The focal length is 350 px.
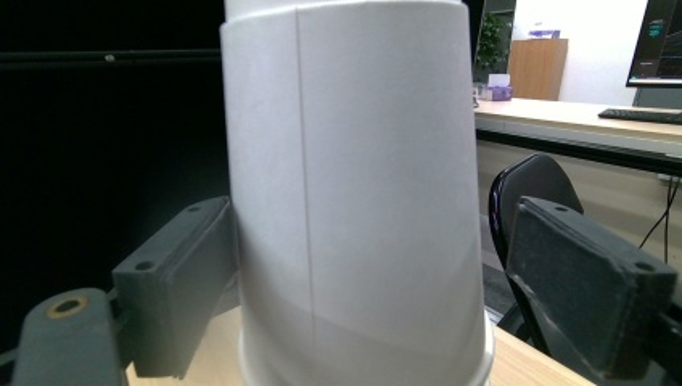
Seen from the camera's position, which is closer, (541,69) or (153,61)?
(153,61)

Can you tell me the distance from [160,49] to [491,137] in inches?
44.45

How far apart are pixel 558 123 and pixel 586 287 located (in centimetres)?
149.5

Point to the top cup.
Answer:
[354, 201]

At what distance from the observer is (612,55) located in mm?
3410

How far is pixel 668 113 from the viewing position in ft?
4.393

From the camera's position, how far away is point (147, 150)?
1.098 m

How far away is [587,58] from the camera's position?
358.4 cm

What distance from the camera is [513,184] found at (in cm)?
72.1

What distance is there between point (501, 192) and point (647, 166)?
1.649 feet

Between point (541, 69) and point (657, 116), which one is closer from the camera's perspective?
point (657, 116)

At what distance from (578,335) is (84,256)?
1.307 m

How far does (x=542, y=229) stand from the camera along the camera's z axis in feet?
0.273

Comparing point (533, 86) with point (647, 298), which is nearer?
point (647, 298)

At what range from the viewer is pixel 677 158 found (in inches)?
33.80

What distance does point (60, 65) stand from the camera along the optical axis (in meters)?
0.909

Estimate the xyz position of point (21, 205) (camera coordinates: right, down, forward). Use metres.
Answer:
(-0.864, 0.034, 0.942)

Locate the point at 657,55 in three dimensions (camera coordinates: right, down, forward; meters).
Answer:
(1.206, -0.522, 1.325)
